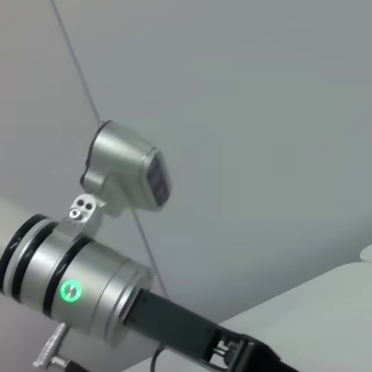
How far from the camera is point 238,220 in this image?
840 mm

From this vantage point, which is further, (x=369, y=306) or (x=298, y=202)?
(x=298, y=202)

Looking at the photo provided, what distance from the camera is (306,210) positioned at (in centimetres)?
86.4

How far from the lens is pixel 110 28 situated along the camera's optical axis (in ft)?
2.52

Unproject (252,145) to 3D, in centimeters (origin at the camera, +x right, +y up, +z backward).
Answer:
(7.5, 4.6, -83.2)

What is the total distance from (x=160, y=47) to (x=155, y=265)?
237 millimetres

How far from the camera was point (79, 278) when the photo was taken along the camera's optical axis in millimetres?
469

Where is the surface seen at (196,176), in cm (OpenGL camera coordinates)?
(1.1, 1.0, -81.8)

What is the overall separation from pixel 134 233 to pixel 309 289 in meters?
0.20

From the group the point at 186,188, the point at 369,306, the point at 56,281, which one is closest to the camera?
the point at 56,281

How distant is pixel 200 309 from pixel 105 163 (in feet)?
1.21

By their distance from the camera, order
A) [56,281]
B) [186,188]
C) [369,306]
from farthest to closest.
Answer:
[186,188], [369,306], [56,281]

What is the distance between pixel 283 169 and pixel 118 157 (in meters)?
0.37

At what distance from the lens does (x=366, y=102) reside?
86.8 cm

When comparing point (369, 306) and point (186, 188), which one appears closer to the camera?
point (369, 306)

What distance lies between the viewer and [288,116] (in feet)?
2.76

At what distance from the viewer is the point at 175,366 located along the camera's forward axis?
72.4 centimetres

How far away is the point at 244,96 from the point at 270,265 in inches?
7.89

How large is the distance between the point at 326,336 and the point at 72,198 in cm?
29.9

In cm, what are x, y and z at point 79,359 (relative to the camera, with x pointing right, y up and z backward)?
(-11.4, -18.7, -80.3)

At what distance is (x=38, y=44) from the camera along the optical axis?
0.75 meters

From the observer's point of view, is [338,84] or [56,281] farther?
[338,84]

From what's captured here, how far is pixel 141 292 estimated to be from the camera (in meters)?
0.48
